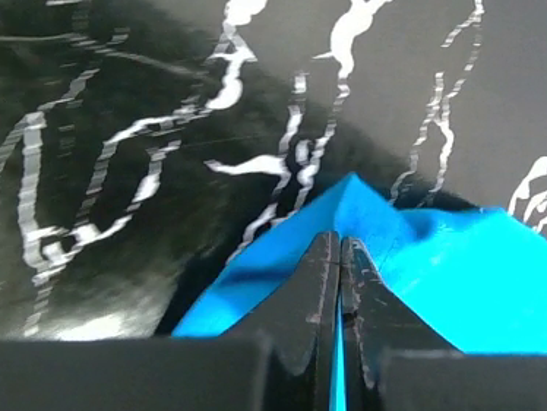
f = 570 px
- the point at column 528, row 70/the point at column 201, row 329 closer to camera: The point at column 201, row 329
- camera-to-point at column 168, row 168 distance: 15.7 cm
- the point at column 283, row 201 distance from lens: 17.4 cm
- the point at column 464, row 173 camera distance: 20.2 cm
